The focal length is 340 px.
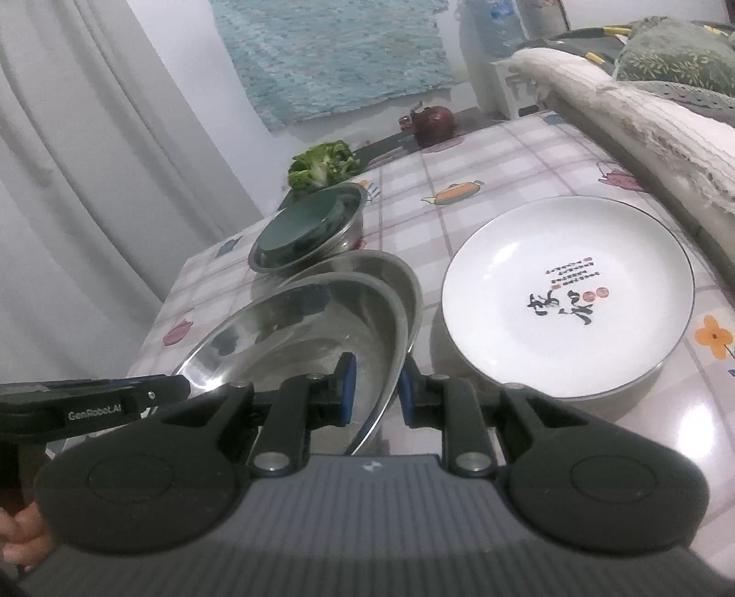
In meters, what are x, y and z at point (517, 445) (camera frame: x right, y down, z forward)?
(0.033, 0.038, 0.067)

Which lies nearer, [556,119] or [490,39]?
[556,119]

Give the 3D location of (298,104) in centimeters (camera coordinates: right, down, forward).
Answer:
(-46.3, -110.7, 190.3)

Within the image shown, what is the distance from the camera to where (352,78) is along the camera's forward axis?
180.1 cm

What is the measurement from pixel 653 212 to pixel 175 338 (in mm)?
629

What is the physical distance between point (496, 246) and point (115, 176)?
1654 mm

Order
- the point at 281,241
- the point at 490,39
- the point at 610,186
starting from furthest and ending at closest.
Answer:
the point at 490,39, the point at 281,241, the point at 610,186

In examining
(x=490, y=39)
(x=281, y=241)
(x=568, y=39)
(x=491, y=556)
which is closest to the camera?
(x=491, y=556)

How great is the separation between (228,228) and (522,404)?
6.654 ft

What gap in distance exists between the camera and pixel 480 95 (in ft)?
5.96

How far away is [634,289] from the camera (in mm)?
198

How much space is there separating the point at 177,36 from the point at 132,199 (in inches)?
38.76

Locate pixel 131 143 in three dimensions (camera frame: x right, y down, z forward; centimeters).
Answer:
(-121.7, -70.0, 130.7)

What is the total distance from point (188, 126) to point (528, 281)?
183.0 cm

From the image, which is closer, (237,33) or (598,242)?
(598,242)

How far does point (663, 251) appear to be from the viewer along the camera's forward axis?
0.593 ft

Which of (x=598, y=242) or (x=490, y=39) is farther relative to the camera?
(x=490, y=39)

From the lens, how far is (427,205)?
1.341 feet

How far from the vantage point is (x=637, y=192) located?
0.881 ft

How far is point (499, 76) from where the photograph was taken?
4.976ft

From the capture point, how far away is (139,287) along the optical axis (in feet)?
3.99

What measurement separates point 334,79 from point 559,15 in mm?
1404

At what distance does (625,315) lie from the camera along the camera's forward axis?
18.9 centimetres
